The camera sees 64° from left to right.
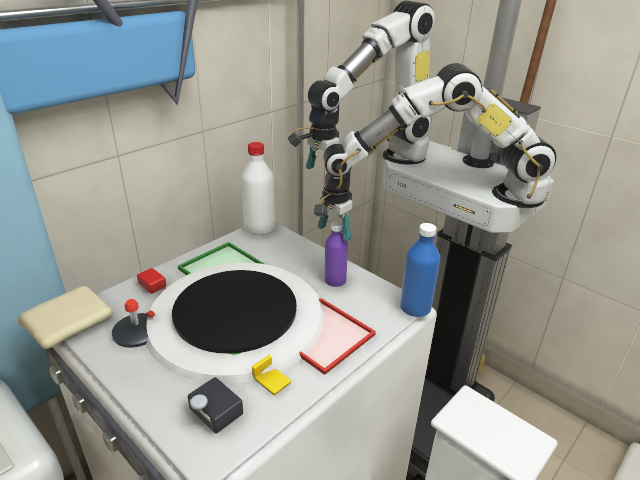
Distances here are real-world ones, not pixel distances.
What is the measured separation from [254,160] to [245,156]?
1.280 ft

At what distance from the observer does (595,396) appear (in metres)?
2.146

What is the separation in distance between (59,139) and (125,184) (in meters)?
0.238

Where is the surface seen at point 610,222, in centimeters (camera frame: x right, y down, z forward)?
(105.1, -6.3, 183.9)

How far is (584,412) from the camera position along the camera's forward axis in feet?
7.126

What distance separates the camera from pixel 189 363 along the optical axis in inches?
43.19

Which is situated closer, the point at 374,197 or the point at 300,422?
the point at 300,422

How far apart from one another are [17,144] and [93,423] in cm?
68.0

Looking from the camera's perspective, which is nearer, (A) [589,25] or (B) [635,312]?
(A) [589,25]

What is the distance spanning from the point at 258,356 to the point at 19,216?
26.90 inches

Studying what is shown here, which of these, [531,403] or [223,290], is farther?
[531,403]

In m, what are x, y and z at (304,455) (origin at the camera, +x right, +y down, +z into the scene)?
(-0.032, 0.450, 1.060)

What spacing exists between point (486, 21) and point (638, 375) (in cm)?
147.9

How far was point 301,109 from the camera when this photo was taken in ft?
5.983

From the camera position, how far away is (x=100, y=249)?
61.35 inches

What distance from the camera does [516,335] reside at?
2.308 meters

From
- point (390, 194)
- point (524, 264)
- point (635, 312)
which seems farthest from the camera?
point (390, 194)

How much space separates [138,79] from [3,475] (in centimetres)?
98.4

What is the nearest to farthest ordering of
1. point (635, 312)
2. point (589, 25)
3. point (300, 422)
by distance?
point (300, 422), point (589, 25), point (635, 312)

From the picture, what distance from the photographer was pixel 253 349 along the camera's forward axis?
113.1 centimetres

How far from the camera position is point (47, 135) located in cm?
131.8

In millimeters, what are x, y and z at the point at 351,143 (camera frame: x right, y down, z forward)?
(72, -221, 1163)

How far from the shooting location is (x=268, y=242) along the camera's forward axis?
1547 millimetres
